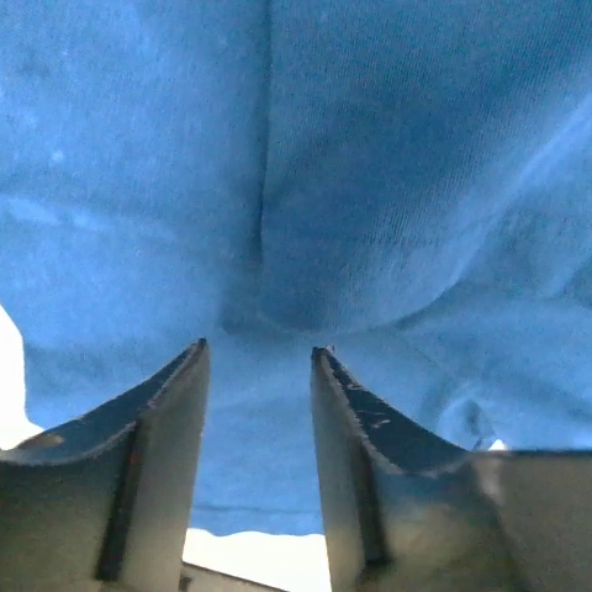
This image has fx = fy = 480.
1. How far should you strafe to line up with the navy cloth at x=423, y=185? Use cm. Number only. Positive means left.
-4.1
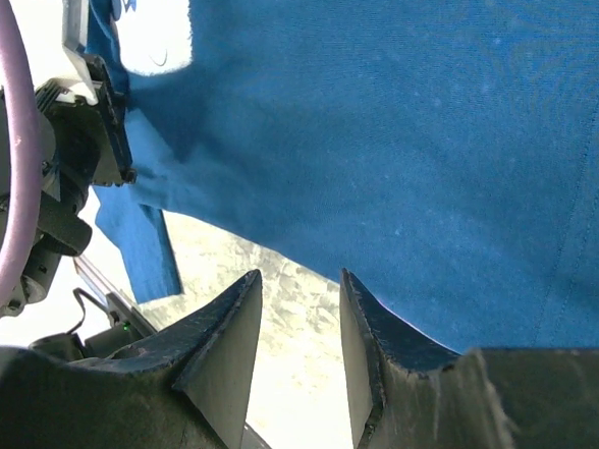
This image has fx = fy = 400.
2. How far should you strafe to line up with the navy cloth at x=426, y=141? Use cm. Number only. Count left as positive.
-5.2
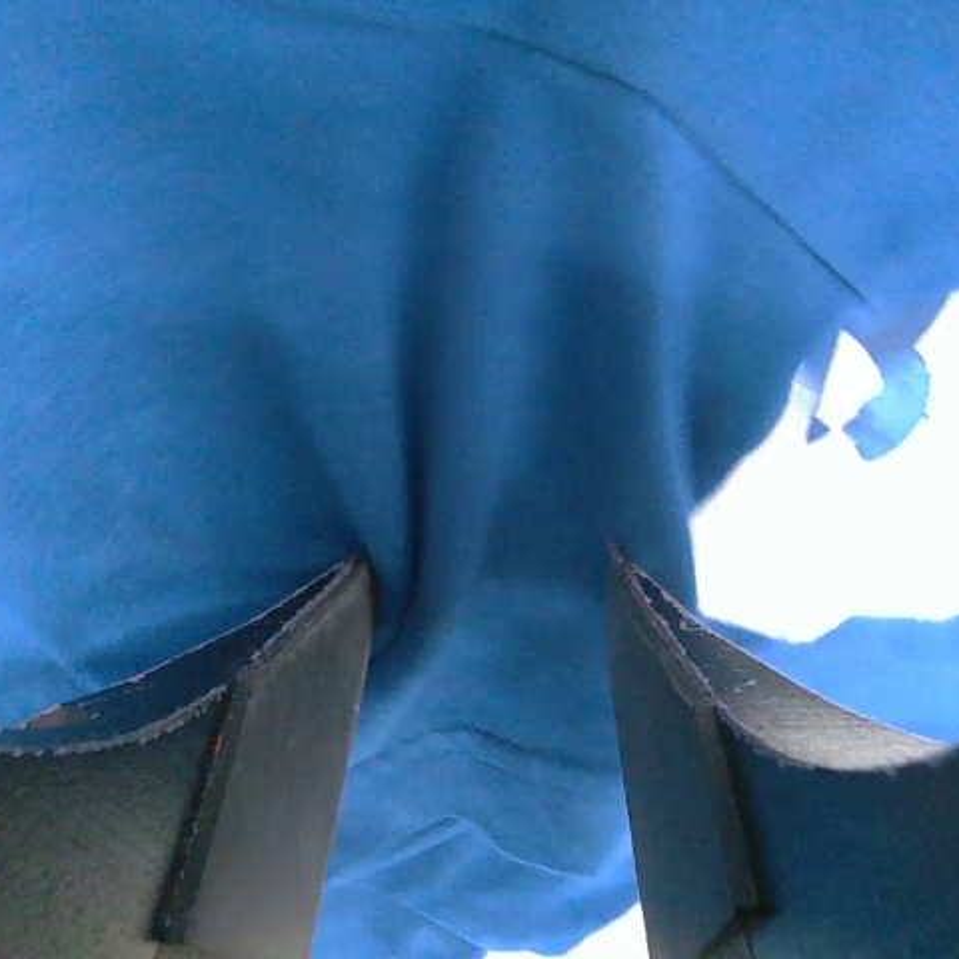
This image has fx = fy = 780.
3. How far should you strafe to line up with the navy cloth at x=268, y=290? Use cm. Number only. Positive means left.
3.2
